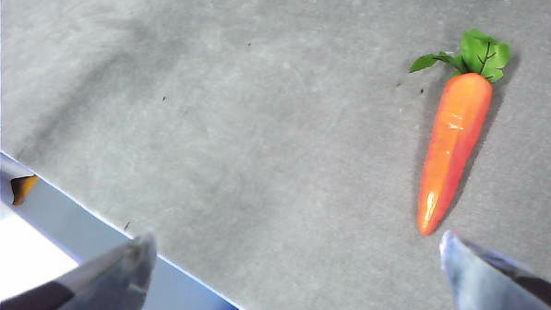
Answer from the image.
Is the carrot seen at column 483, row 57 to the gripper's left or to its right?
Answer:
right
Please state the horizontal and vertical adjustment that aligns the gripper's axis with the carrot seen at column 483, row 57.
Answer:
0.156 m right / 0.027 m up
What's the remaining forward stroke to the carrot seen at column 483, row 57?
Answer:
0.253 m
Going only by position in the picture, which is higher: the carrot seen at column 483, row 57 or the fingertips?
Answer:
the carrot seen at column 483, row 57
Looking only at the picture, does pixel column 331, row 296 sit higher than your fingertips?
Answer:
no
